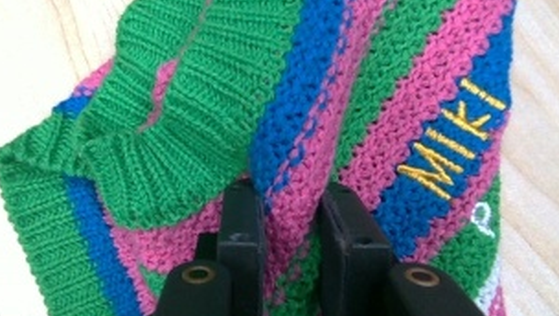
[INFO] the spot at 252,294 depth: 7.0 cm
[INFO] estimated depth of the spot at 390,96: 9.5 cm
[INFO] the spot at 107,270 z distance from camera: 8.5 cm
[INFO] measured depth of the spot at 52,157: 8.6 cm
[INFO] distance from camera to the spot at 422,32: 9.4 cm
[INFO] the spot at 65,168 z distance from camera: 8.6 cm
